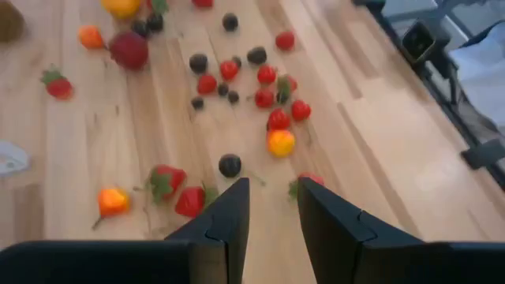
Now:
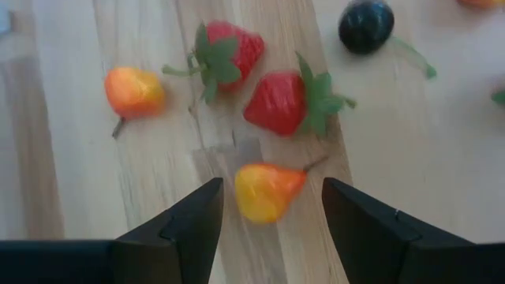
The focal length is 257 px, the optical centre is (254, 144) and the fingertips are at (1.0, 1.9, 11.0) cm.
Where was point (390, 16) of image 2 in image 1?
[239, 162]
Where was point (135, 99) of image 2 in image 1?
[115, 205]
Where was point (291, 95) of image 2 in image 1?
[197, 198]
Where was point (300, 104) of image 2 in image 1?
[201, 202]
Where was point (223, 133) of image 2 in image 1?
[163, 221]
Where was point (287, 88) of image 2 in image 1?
[195, 195]
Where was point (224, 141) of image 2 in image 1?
[163, 225]
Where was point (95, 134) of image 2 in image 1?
[79, 228]
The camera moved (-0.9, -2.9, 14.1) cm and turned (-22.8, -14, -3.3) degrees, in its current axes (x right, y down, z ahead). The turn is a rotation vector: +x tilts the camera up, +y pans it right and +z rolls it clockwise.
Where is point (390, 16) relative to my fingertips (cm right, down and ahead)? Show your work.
Same point in image 1: (239, 162)
Lens distortion: small
Corrected for the turn = (239, 162) rotated by (22.8, 14, 3.3) degrees = (306, 56)
Disparity in x = 306 - 390 = -84 px
Pixels from centre = 306 - 254 = 52 px
Depth = (focal length * move right - pixels from centre * move ahead) / disparity = (257 * (-0.9) - 52 * 14.1) / (-84) = (-231.3 - 733.2) / (-84) = -964.5 / (-84) = 11.5 cm
Right of the camera = (x - centre x) * depth / focal length = (390 - 254) * 11.5 / 257 = 6.1 cm
Down from the camera = (y - centre y) * depth / focal length = (16 - 144) * 11.5 / 257 = -5.7 cm
Offset = (right, down, depth) - fingertips = (6.1, -5.7, 11.5) - (1.0, 1.9, 11.0) = (5.1, -7.6, 0.5) cm
Would closing now pinch that exact spot? no
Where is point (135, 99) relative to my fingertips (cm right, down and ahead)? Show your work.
Same point in image 1: (115, 205)
Lens distortion: small
Corrected for the turn = (115, 205) rotated by (22.8, 14, 3.3) degrees = (189, 94)
Disparity in x = 189 - 135 = 54 px
Pixels from centre = 189 - 254 = -65 px
Depth = (focal length * move right - pixels from centre * move ahead) / disparity = (257 * (-0.9) - (-65) * 14.1) / 54 = (-231.3 - (-916.5)) / 54 = 685.2 / 54 = 12.7 cm
Right of the camera = (x - centre x) * depth / focal length = (135 - 254) * 12.7 / 257 = -5.9 cm
Down from the camera = (y - centre y) * depth / focal length = (99 - 144) * 12.7 / 257 = -2.2 cm
Offset = (right, down, depth) - fingertips = (-5.9, -2.2, 12.7) - (1.0, 1.9, 11.0) = (-6.9, -4.1, 1.7) cm
Would closing now pinch that exact spot? no
